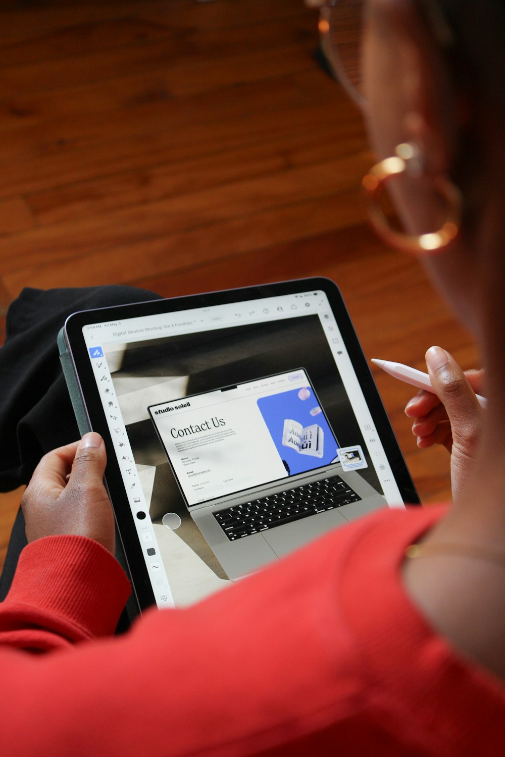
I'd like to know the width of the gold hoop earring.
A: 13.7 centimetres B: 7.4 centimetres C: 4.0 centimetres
C
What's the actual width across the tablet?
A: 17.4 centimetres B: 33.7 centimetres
A
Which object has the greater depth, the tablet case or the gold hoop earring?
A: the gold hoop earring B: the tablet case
B
